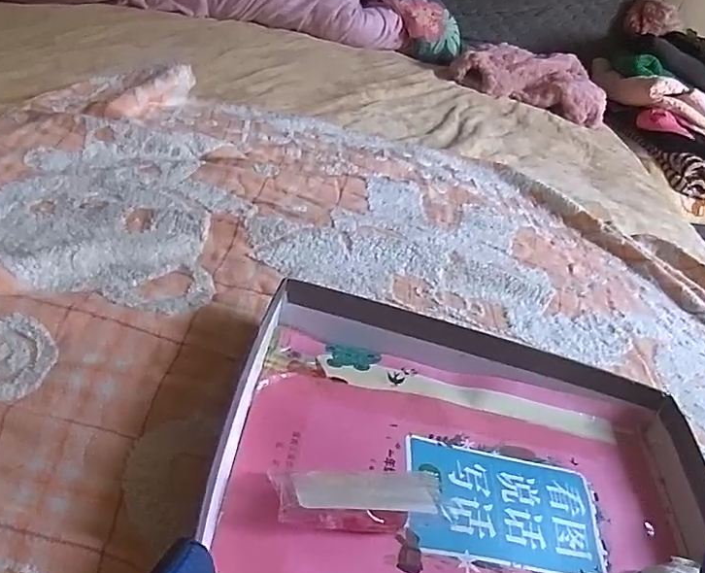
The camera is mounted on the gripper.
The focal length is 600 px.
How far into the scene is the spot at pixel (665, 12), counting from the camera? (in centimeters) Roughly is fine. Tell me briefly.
171 cm.
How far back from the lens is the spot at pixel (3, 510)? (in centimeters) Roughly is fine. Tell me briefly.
I'd estimate 23 cm.
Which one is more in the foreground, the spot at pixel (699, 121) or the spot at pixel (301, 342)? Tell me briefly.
Should be the spot at pixel (301, 342).
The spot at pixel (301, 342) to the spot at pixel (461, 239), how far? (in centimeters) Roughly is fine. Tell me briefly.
About 28 cm apart.
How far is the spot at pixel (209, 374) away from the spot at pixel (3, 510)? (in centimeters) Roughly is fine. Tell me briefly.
Straight line: 15 cm.
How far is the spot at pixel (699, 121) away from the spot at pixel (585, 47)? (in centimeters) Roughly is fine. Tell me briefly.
They're about 57 cm apart.
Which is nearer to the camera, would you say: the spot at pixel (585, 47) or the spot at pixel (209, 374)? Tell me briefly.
The spot at pixel (209, 374), I think.
